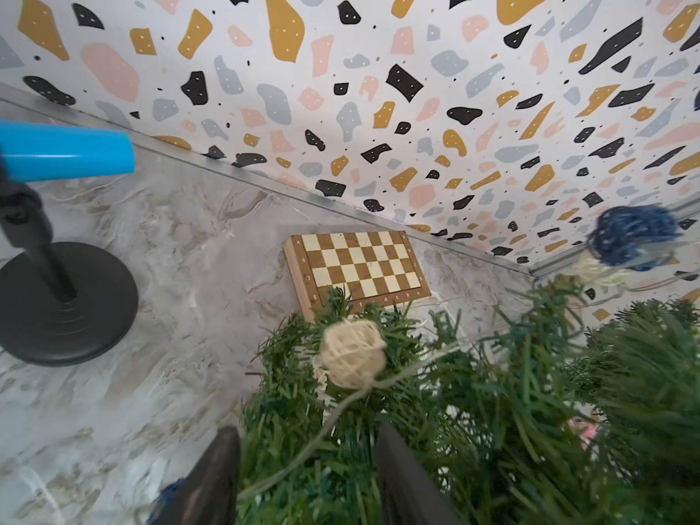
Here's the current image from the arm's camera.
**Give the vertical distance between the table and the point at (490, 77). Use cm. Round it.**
25 centimeters

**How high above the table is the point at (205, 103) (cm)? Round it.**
6 centimeters

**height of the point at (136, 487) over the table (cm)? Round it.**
0 centimeters

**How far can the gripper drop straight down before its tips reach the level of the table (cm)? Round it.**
25 centimeters

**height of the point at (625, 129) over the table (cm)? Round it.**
30 centimeters

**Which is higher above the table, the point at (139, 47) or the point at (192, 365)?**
The point at (139, 47)

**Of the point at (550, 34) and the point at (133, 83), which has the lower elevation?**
The point at (133, 83)

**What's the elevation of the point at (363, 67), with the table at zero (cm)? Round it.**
19 centimeters

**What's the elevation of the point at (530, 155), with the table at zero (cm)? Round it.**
20 centimeters

